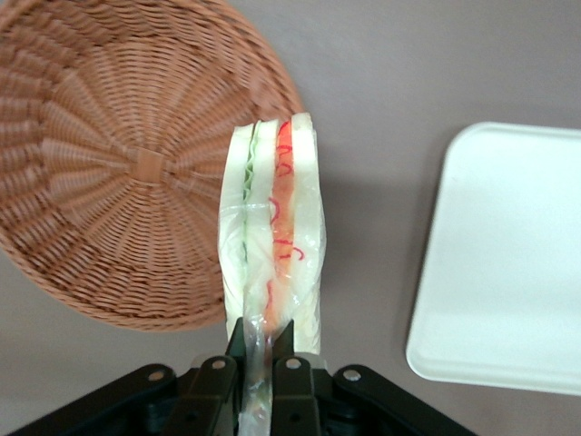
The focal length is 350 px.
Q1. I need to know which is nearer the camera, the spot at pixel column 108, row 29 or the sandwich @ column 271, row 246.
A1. That's the sandwich @ column 271, row 246.

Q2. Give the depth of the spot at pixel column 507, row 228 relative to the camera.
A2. Somewhere near 33.6 cm.

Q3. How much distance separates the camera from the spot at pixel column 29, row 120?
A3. The camera is 31.1 cm from the spot at pixel column 29, row 120.

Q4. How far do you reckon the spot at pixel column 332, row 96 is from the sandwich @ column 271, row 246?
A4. Just about 20.2 cm.

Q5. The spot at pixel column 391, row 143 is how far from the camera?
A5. Roughly 32.3 cm from the viewpoint.

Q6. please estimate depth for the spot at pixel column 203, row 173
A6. About 32.2 cm.

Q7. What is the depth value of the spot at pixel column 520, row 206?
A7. It's roughly 33.0 cm from the lens.

